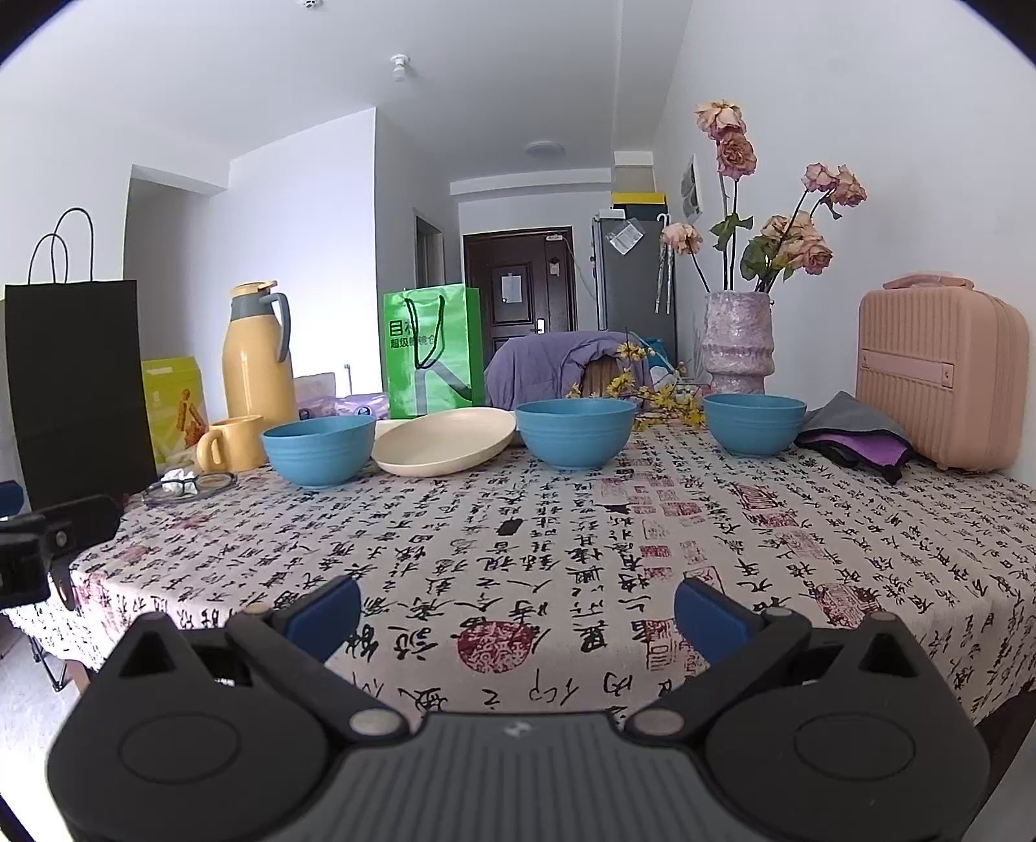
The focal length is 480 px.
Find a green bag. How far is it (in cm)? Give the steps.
Location: (433, 328)
Opposite edges: (384, 354), (481, 347)
Apparent size = sqrt((481 - 384)**2 + (354 - 347)**2) = 97 px
Physical size ~ 18.8 cm
Depth = focal length * physical size / apparent size = 480 * 18.8 / 97 = 93.0 cm
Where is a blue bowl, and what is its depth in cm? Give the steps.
Location: (574, 434)
Opposite edges: (521, 434), (629, 434)
Apparent size = 629 - 521 = 108 px
Physical size ~ 12.4 cm
Depth = focal length * physical size / apparent size = 480 * 12.4 / 108 = 55.1 cm
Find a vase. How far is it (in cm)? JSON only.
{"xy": [739, 326], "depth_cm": 74.3}
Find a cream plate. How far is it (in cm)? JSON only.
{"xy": [454, 440], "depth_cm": 67.4}
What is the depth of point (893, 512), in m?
0.351
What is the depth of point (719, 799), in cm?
4.0
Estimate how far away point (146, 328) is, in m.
3.221
